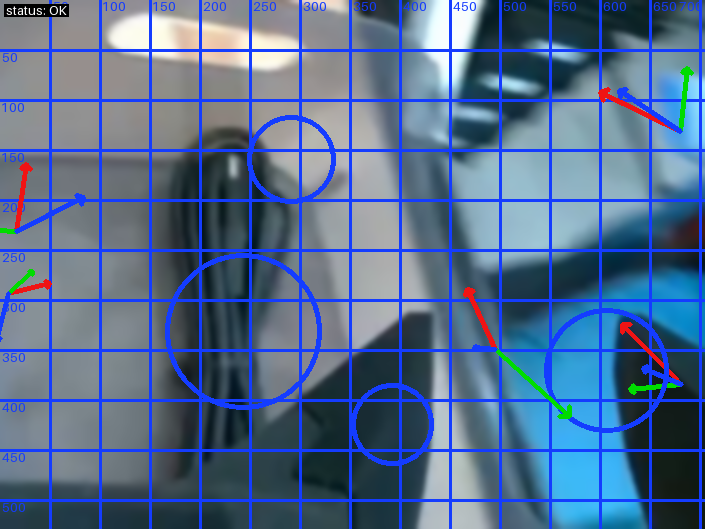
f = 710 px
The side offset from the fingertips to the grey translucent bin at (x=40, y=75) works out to 0.13 m to the left.
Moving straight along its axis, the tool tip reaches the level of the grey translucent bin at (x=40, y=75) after 0.11 m.
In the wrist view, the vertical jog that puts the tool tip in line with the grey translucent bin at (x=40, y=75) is 0.02 m up.
